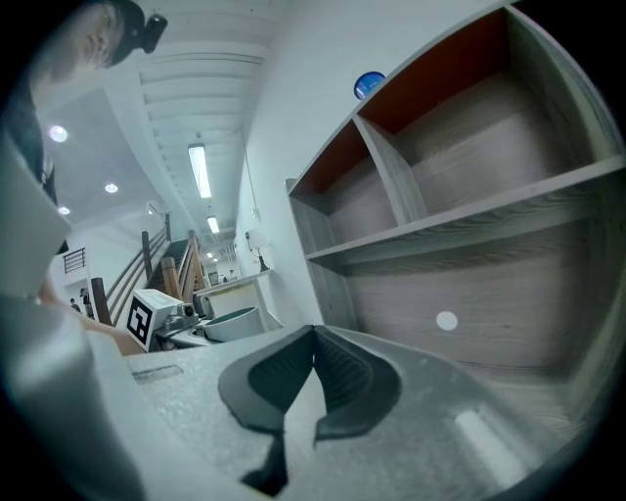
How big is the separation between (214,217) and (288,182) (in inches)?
138.63

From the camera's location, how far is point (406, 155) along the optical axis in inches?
9.94

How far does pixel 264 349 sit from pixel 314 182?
0.435 metres

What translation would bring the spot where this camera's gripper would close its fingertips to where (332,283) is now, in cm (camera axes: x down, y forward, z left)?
(5.3, 37.2, -6.4)

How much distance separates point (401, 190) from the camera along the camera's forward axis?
19.9 cm

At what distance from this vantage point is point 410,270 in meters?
0.309

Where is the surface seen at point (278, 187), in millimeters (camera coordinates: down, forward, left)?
(-406, 882, 231)

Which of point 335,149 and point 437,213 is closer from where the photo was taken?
point 437,213

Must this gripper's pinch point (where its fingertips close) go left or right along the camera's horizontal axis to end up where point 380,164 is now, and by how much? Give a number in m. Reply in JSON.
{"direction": "right", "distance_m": 0.103}

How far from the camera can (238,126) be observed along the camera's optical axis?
1.450 m

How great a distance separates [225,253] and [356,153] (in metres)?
4.404

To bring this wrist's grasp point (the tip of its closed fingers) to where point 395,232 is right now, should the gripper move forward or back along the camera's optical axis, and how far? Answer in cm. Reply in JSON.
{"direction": "forward", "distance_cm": 9.1}

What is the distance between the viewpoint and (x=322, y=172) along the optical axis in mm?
372

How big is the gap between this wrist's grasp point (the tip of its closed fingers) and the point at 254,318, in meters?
0.116

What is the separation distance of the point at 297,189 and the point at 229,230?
3891 millimetres

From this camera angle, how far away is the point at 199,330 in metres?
0.175

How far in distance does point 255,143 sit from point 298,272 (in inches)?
47.91

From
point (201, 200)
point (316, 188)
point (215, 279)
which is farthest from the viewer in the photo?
point (215, 279)

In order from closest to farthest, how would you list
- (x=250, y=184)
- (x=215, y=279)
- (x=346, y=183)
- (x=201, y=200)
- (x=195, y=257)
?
(x=346, y=183) → (x=250, y=184) → (x=201, y=200) → (x=195, y=257) → (x=215, y=279)

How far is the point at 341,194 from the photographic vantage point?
1.440 ft

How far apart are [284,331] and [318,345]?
2.7 cm

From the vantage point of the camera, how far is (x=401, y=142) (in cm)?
25.1

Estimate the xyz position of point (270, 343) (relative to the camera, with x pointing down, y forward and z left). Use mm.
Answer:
(55, 77, 26)

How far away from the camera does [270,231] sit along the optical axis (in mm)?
1190

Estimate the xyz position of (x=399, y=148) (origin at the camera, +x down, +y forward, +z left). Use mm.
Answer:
(-216, 247, -178)

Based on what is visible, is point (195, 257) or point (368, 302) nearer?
point (368, 302)

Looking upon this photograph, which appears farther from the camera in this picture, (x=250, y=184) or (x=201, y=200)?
(x=201, y=200)
